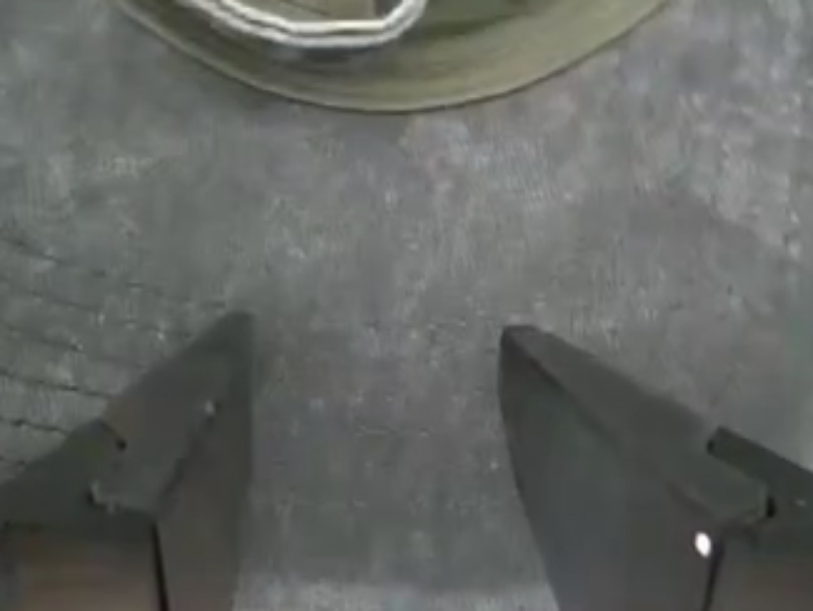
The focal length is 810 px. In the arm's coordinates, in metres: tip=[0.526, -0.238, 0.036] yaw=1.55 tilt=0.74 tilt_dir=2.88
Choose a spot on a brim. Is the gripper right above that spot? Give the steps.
Brim: pixel (366, 299)
Where the gripper would land: (379, 362)
Offset right in the image ~ -0.002 m
Offset up in the image ~ 0.009 m
Image right, in the arm's axes = (cos(yaw), sin(yaw)) = (cos(1.55), sin(1.55)) = (0.021, 1.000)
Image up, in the arm's axes = (-sin(yaw), cos(yaw)) = (-1.000, 0.021)
Move = offset right * image right + offset up * image up = -0.002 * (0.021, 1.000) + 0.009 * (-1.000, 0.021) = (-0.009, -0.002) m
New position = tip + move = (0.526, -0.238) + (-0.009, -0.002) = (0.517, -0.240) m
Length of the move = sqrt((-0.009)**2 + (-0.002)**2) = 0.009 m
Lined up (within 0.02 m)? 0.009 < 0.02, so yes
